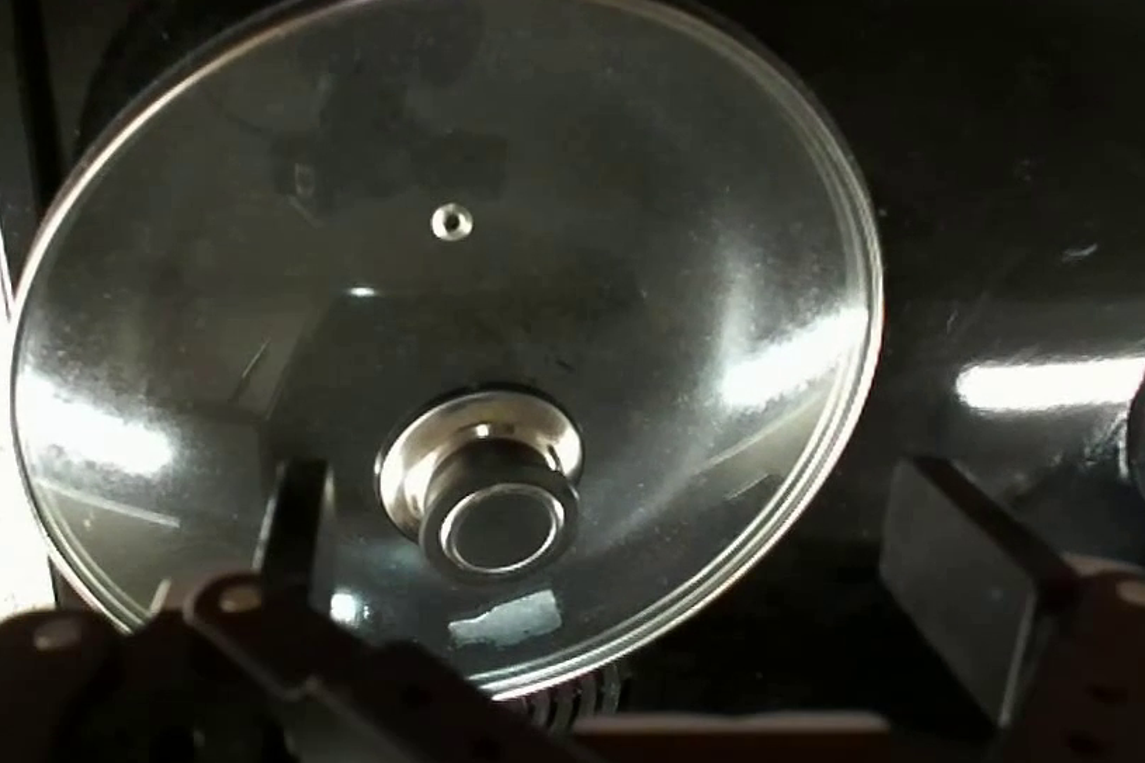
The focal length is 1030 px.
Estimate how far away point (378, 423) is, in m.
0.291
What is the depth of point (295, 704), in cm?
9.6
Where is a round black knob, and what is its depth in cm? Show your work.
Location: (496, 527)
Endpoints: (426, 493), (575, 523)
Size in the image = sqrt((575 - 426)^2 + (523 - 493)^2) = 152 px
Physical size: about 4.2 cm
Distance = focal length * physical size / size in the image = 1030 * 4.2 / 152 = 28.5 cm
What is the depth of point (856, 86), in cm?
36.4
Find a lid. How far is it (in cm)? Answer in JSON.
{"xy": [458, 256], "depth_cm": 27.0}
